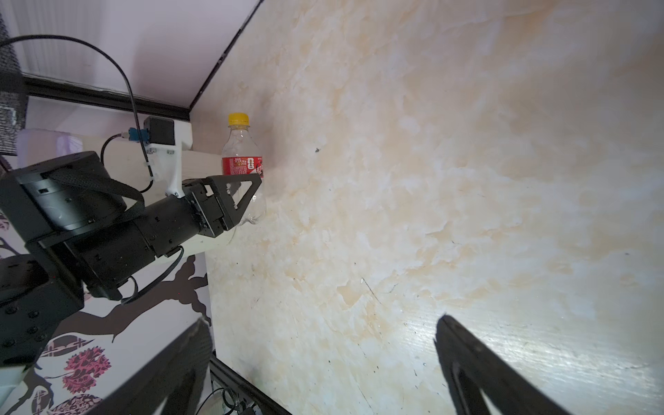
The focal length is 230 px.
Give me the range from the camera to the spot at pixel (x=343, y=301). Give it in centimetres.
32.2 cm

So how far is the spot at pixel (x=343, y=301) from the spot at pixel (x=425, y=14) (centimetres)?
32.6 cm

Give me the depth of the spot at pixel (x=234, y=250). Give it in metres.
0.557 m

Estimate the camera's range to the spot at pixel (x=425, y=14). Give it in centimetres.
23.0 cm

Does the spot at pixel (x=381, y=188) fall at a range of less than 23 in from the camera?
Yes

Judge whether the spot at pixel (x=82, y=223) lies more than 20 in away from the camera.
No

